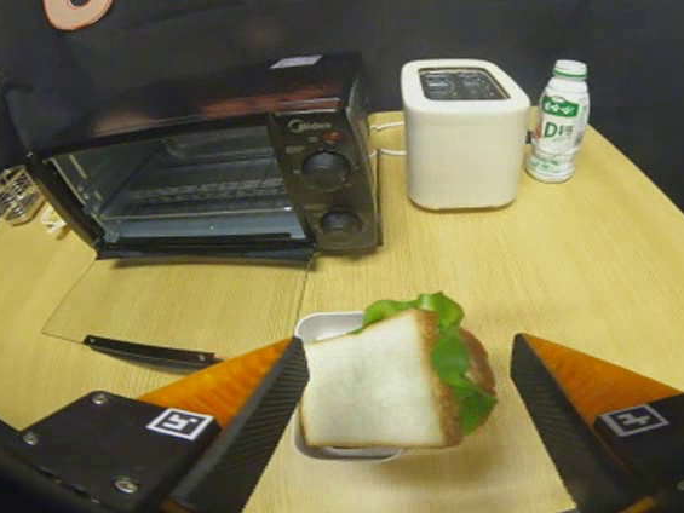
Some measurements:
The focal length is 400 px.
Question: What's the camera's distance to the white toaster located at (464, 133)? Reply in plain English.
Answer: The estimated depth of the white toaster located at (464, 133) from the camera is 0.342 metres.

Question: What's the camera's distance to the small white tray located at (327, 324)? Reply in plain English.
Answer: The estimated depth of the small white tray located at (327, 324) from the camera is 0.290 metres.

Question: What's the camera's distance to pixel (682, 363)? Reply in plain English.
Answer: The estimated depth of pixel (682, 363) from the camera is 0.231 metres.

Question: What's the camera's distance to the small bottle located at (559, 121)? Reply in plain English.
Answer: The estimated depth of the small bottle located at (559, 121) from the camera is 0.366 metres.

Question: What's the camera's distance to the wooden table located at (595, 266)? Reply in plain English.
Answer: The estimated depth of the wooden table located at (595, 266) from the camera is 0.334 metres.

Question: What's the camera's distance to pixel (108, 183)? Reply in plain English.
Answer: The estimated depth of pixel (108, 183) from the camera is 0.422 metres.

